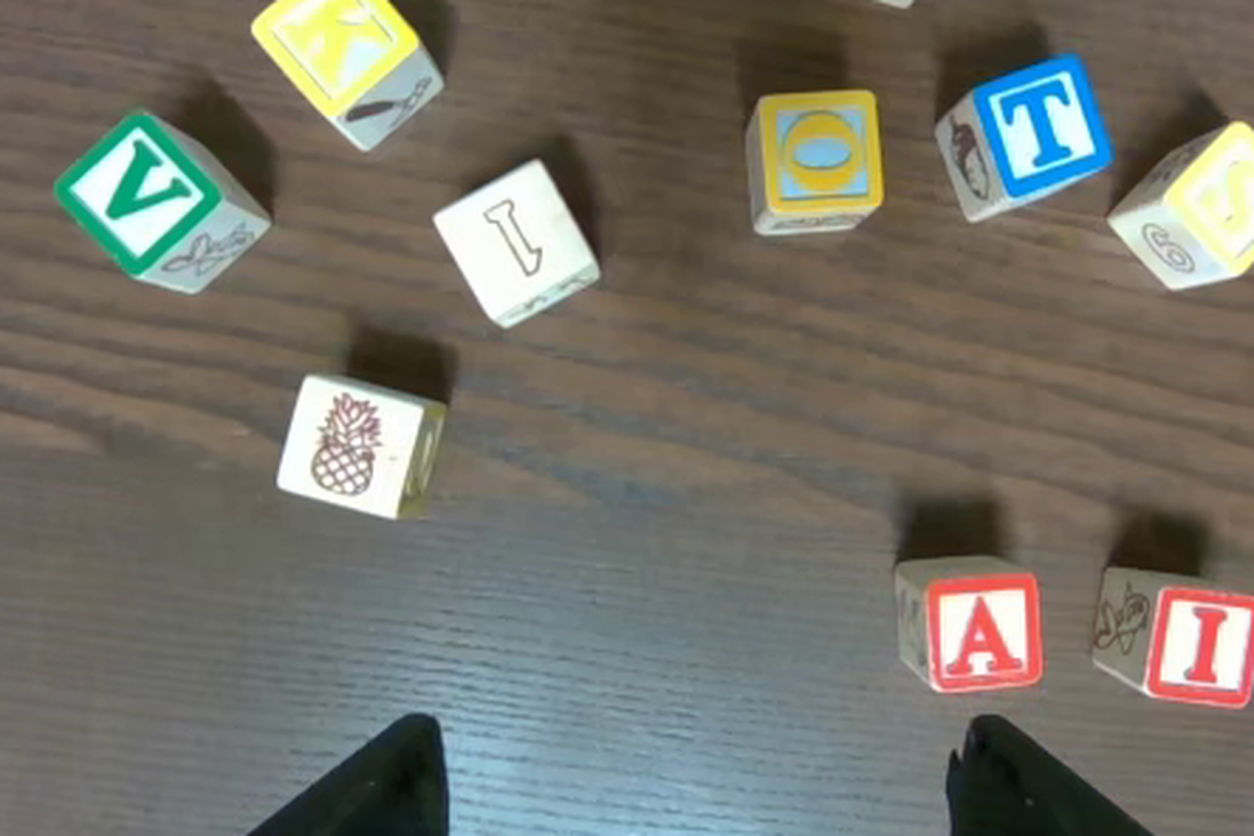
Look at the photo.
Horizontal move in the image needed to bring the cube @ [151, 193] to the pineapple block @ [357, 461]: right.
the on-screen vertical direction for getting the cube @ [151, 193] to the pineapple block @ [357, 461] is down
